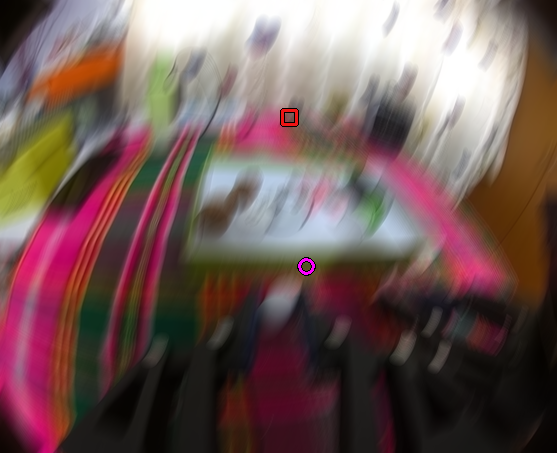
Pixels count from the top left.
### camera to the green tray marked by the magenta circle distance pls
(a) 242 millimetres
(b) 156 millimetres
b

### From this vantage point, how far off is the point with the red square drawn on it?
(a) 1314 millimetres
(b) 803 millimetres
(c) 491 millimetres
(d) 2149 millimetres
c

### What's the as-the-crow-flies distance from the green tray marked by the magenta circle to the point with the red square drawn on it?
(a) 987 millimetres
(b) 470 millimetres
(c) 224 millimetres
b

